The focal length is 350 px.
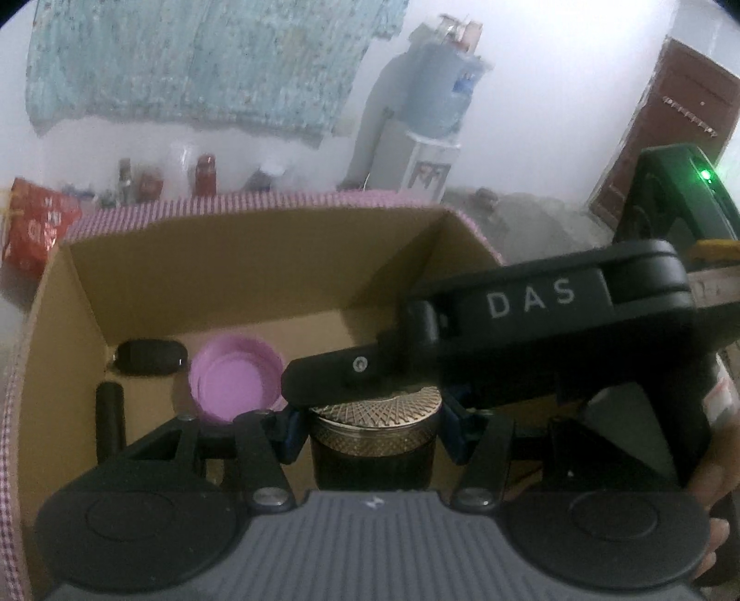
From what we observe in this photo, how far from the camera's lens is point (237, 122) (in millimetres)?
1062

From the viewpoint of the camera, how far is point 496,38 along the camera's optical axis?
1.10 metres

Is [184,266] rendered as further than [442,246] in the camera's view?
No

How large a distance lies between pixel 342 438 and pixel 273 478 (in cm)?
3.9

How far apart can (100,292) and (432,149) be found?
1307mm

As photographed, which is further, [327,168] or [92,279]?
[327,168]

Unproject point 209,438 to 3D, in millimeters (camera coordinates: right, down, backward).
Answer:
(-46, 34, -85)

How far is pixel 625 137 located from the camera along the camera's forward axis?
1916mm

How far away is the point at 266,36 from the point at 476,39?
786mm

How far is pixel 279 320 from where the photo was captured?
29.8 cm

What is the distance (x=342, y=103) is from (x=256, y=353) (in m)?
1.26

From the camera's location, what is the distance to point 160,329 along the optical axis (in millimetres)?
247

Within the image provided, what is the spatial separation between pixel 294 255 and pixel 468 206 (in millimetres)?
1793

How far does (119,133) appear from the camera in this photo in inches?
32.88

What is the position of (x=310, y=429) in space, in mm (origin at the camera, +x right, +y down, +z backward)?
(-21, 38, -113)

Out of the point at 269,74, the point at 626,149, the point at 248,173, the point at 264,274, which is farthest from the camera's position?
the point at 626,149

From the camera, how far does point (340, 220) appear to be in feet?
0.81

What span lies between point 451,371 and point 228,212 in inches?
7.58

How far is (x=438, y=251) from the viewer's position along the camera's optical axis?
30.5 centimetres

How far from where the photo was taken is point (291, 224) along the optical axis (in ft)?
0.76

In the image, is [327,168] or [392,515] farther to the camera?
[327,168]

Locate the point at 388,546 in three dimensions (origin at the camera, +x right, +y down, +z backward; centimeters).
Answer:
(0.3, 3.8, -4.8)

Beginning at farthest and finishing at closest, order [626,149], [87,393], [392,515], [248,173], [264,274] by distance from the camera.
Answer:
[626,149] → [248,173] → [264,274] → [87,393] → [392,515]
